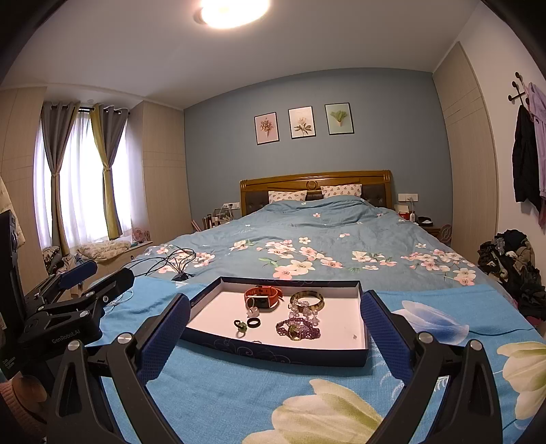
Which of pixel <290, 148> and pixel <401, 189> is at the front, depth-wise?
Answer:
Pixel <401, 189>
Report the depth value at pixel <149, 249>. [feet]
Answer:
Approx. 3.7 feet
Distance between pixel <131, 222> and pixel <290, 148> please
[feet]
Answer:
Approx. 7.6 feet
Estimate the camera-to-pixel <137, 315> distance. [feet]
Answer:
Approx. 1.1 feet
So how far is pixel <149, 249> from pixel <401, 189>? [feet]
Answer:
Approx. 8.1 feet
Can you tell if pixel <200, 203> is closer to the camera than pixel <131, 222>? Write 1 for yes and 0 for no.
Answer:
0
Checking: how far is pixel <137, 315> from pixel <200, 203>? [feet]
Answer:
Approx. 9.1 feet
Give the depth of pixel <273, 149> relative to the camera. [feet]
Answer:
Approx. 7.9 feet
